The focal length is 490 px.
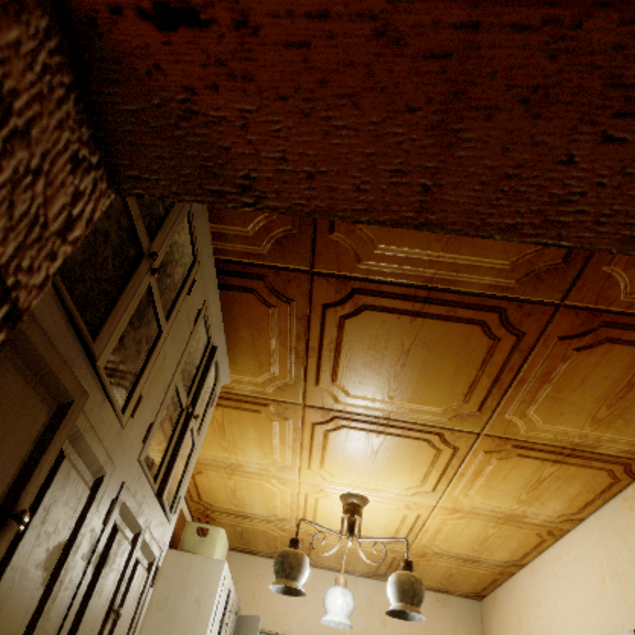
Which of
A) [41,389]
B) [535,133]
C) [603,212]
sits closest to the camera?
[535,133]

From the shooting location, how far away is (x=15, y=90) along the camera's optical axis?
0.42 meters

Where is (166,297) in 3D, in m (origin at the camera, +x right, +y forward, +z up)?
(-0.42, 1.31, 0.05)

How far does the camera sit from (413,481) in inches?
107

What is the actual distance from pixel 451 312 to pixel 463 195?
49.7 inches

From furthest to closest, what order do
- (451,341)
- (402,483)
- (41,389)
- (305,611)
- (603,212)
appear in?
(305,611), (402,483), (451,341), (41,389), (603,212)

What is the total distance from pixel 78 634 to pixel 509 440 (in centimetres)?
192

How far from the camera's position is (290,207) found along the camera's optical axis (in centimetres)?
60

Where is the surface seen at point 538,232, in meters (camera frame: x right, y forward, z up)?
(0.25, 0.57, 0.09)

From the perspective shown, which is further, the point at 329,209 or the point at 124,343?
the point at 124,343

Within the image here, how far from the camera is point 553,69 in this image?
0.46 metres

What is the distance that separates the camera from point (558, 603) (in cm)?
282

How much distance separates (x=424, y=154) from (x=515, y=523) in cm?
294

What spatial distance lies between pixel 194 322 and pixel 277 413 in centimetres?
101

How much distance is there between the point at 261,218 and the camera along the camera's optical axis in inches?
62.9

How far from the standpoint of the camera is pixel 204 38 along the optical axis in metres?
0.48

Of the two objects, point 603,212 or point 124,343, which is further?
point 124,343

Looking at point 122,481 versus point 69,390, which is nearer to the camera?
point 69,390

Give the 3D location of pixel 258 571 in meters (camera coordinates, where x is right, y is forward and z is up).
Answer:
(-0.52, 4.05, -2.22)

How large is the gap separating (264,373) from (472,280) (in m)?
1.00

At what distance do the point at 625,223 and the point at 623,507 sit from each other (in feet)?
7.94

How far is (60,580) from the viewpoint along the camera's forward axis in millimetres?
894

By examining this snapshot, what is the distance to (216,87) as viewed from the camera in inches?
19.9
